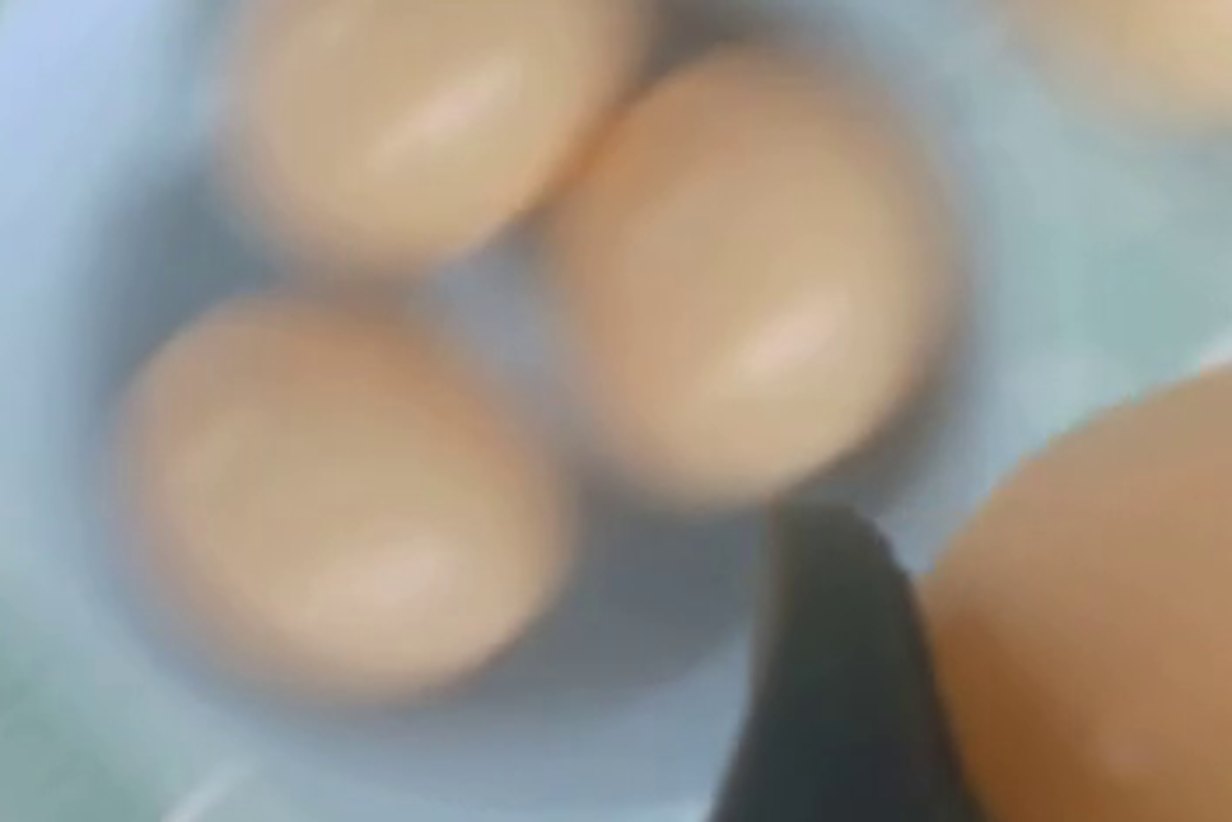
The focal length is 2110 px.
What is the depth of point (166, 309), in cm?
26.1
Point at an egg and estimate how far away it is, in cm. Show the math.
Pixel: (344, 501)
Edge pixels: (172, 341), (491, 660)
Size in pixels = √((491 − 172)² + (660 − 341)²) = 451 px
Actual size ≈ 5.2 cm
Depth = focal length × actual size ÷ size in pixels = 2110 × 5.2 ÷ 451 = 24.3 cm
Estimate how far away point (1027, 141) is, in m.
0.26
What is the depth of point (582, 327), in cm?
24.7
